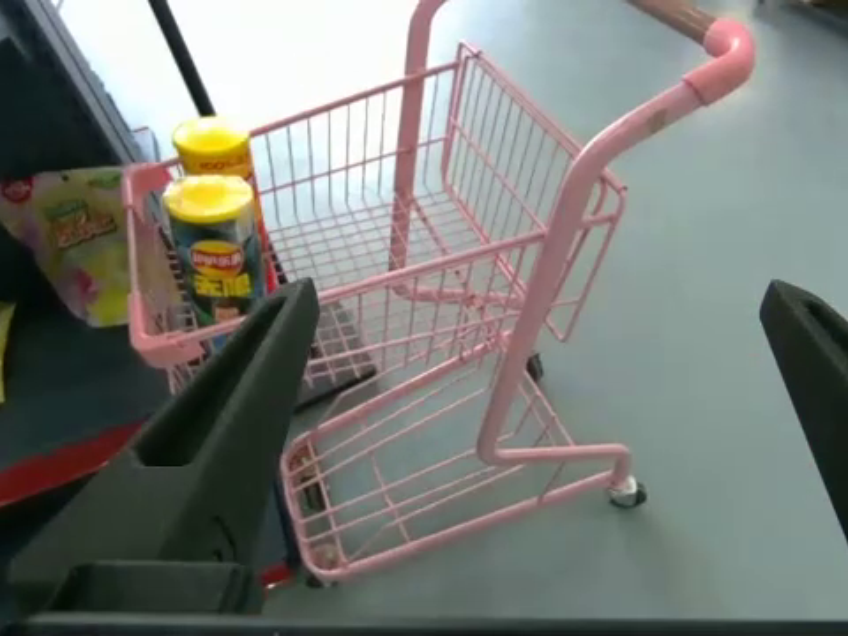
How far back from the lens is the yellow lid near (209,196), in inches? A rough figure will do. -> 19 inches
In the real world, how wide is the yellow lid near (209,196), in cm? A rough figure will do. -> 7 centimeters
